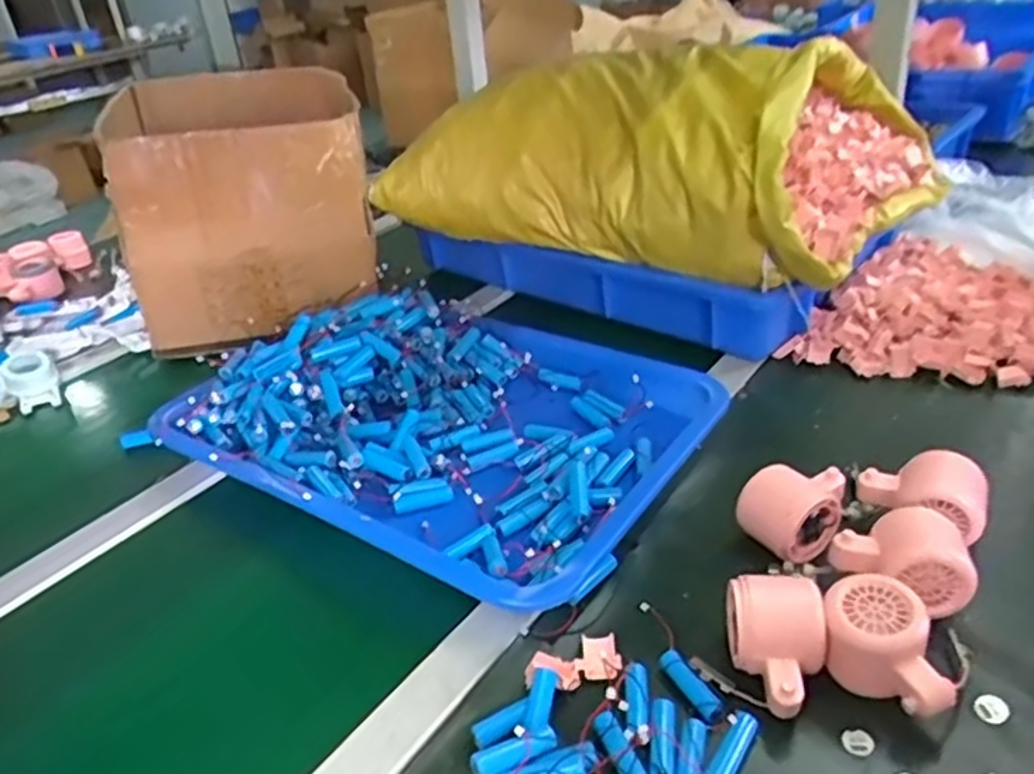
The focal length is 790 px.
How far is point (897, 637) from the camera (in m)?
0.444
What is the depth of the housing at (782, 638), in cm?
48.1
